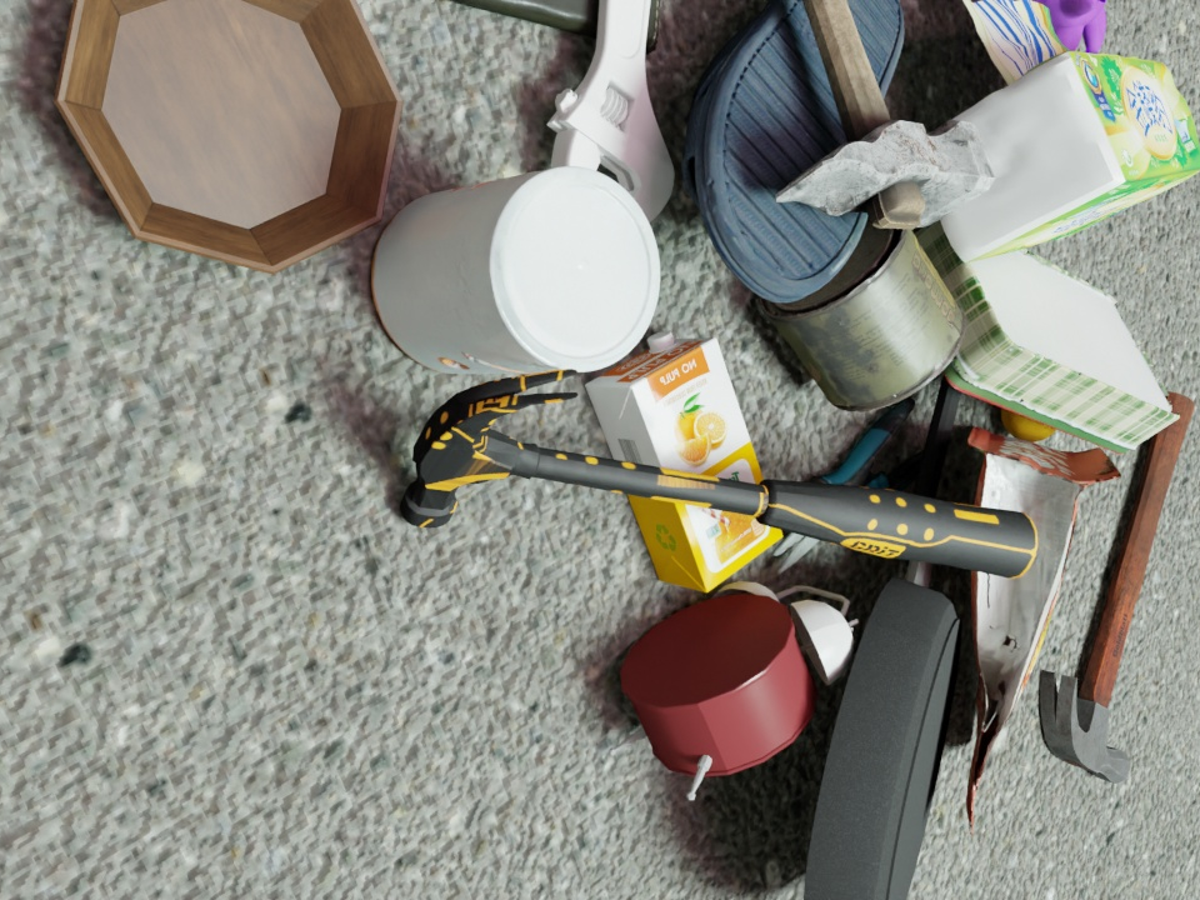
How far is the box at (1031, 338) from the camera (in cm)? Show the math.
Edge pixels: (917, 234), (1175, 419)
Physical span ≈ 20.3 cm
Span in the image = √((1175 − 917)² + (419 − 234)²) = 317 px
Focal length ≈ 1150 px
Depth = focal length × physical span ÷ span in the image = 1150 × 20.3 ÷ 317 = 73.6 cm
